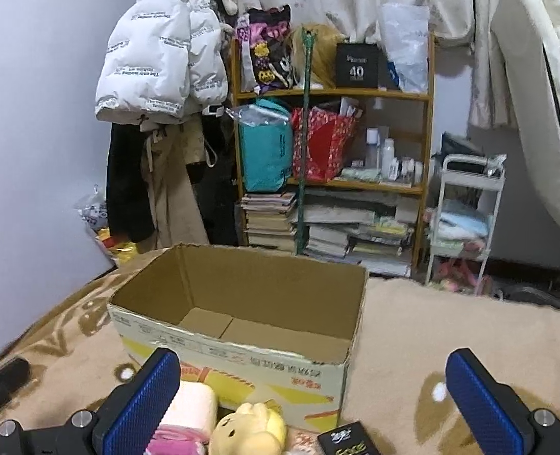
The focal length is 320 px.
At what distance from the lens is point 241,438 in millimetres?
185

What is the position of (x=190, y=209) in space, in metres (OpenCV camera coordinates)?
(-0.348, -0.075, 1.195)

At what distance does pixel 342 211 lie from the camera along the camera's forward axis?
3.745 feet

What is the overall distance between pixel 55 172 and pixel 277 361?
4.032 ft

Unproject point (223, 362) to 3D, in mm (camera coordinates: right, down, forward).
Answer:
(-50, 113, 248)

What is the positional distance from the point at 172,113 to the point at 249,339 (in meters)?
0.75

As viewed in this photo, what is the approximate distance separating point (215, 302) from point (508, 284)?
4.171 ft

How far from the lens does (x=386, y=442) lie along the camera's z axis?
0.23 meters

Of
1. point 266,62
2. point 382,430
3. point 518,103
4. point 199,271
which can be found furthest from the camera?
point 266,62

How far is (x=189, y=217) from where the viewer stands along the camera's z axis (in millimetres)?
1208

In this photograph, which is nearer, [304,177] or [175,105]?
[175,105]

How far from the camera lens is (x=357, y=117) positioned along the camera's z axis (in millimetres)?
1044

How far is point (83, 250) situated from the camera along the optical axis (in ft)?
3.83

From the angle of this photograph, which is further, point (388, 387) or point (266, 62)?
point (266, 62)

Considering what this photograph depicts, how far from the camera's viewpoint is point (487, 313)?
395 millimetres

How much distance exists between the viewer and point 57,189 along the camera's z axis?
3.344 ft

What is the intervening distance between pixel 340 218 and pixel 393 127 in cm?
44.5
